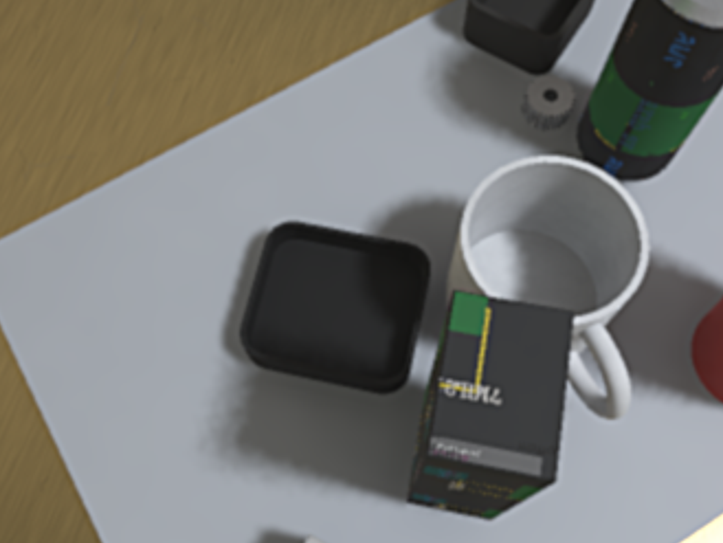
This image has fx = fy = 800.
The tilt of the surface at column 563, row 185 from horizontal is 90°.
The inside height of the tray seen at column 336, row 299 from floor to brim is 17 mm.
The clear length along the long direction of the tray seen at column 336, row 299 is 79 mm.
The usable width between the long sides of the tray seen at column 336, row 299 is 69 mm.
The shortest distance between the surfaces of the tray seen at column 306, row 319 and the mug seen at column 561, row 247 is 9 mm.
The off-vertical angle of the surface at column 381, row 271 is 90°.
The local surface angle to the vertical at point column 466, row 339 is 90°.
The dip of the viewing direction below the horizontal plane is 68°.
